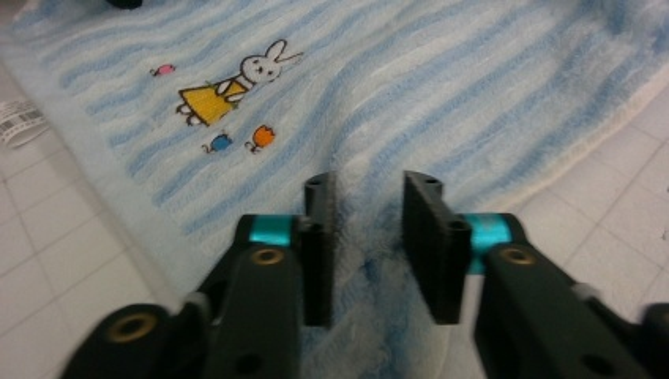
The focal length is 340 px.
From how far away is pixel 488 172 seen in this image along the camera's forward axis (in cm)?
10.5

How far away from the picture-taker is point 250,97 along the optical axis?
14.0 cm

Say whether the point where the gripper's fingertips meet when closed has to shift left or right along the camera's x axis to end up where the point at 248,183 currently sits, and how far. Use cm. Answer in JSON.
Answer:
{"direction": "left", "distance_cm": 3.5}

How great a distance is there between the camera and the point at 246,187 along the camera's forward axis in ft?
0.343

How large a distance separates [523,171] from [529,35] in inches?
3.16

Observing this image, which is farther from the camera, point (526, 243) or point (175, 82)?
point (175, 82)

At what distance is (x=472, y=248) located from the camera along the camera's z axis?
7.1cm

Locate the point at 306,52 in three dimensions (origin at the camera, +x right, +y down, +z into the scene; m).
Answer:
(-0.012, -0.060, 0.151)

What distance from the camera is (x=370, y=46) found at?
0.148m

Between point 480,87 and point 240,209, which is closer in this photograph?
point 240,209

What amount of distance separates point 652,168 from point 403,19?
11.4 cm

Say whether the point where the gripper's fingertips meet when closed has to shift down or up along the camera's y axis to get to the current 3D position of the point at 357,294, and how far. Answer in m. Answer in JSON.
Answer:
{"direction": "down", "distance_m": 0.020}

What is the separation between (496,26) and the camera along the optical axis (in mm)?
152

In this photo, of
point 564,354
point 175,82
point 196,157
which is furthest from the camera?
point 175,82

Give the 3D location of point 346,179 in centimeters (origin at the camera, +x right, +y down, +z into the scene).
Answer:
(0.3, -0.3, 9.7)

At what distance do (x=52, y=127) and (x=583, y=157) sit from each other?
0.205 meters

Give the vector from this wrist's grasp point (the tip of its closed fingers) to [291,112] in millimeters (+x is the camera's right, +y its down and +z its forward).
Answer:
(-24, -34, 13)

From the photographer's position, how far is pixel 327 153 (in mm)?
104

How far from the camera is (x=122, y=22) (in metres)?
0.172

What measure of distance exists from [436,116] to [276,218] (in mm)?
71

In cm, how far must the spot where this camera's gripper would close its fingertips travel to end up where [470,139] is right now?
4.4

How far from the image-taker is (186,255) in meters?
0.107

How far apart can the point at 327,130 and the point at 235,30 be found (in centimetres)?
8.5

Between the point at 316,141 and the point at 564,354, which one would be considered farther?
the point at 316,141

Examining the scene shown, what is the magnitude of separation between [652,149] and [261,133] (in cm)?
14.1

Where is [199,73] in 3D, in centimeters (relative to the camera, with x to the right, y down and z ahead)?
(-5.8, -5.0, 14.9)

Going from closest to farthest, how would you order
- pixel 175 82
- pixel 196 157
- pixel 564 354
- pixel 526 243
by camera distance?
pixel 564 354 → pixel 526 243 → pixel 196 157 → pixel 175 82
